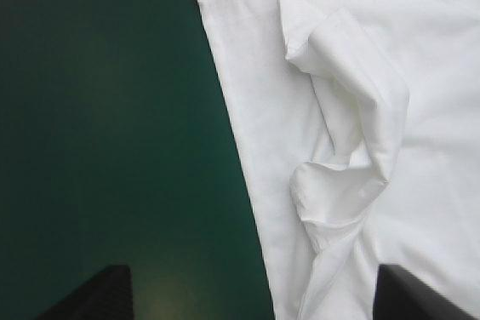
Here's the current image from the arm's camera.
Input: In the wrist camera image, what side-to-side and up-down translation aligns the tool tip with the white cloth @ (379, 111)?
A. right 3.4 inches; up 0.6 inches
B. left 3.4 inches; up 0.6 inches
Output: A. right 3.4 inches; up 0.6 inches
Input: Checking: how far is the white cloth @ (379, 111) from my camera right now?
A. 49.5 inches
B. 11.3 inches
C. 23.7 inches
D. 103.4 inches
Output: B. 11.3 inches
